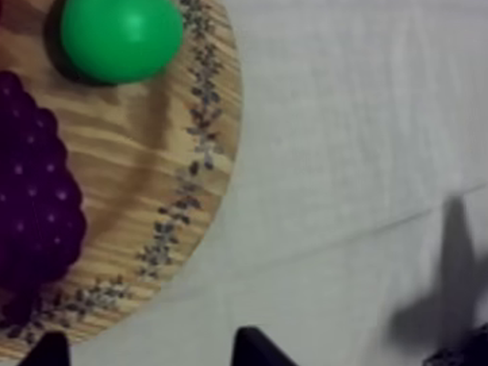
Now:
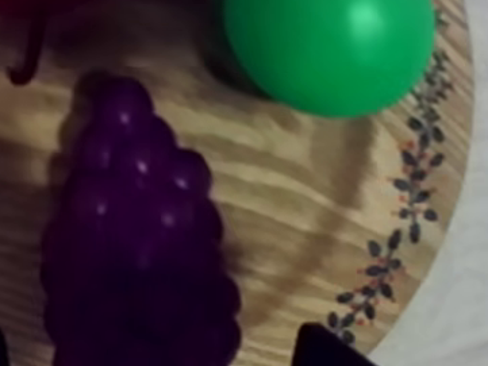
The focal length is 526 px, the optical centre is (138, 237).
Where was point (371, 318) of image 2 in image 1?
[187, 224]
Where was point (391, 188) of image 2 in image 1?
[185, 134]
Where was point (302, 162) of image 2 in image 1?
[122, 123]
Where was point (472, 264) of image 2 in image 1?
[270, 190]
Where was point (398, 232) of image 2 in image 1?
[195, 162]
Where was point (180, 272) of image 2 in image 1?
[39, 170]
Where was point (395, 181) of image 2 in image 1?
[187, 129]
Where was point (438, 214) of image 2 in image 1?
[224, 148]
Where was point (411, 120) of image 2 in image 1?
[194, 89]
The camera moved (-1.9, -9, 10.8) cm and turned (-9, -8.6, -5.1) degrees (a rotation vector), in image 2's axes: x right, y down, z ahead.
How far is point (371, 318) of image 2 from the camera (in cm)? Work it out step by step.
In image 1: (187, 224)
Lens distortion: too large to triangulate
Estimated depth ≈ 21.2 cm
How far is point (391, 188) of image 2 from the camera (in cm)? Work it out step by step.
In image 1: (185, 134)
Lens distortion: too large to triangulate
Estimated depth ≈ 19.8 cm
